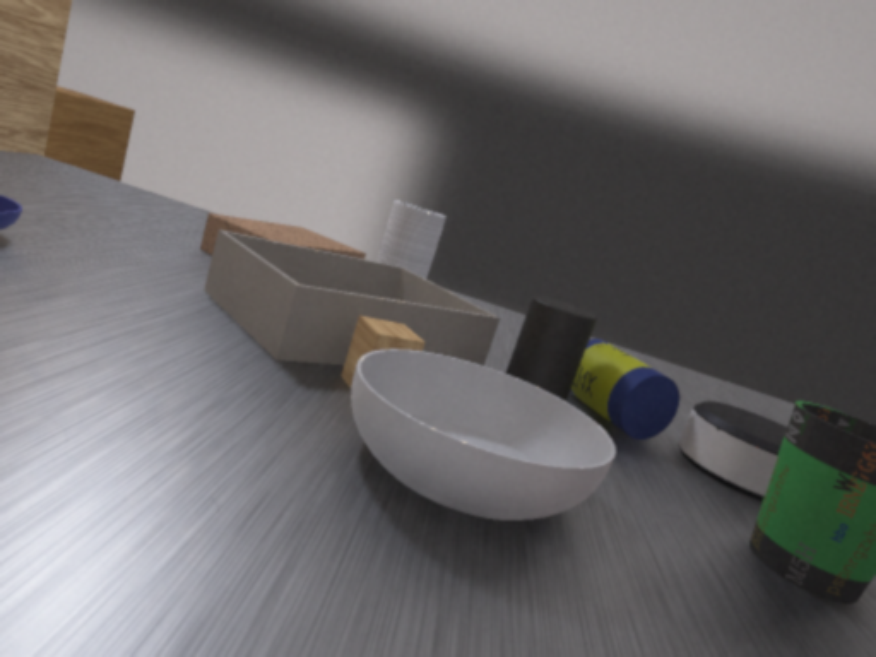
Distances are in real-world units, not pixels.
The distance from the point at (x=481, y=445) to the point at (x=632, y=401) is 141 millimeters.
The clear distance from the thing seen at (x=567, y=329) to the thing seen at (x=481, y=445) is 83 millimeters.
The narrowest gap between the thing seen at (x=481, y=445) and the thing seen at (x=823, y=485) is 81 millimeters.
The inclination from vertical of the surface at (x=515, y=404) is 14°.
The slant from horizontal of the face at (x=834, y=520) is 84°.
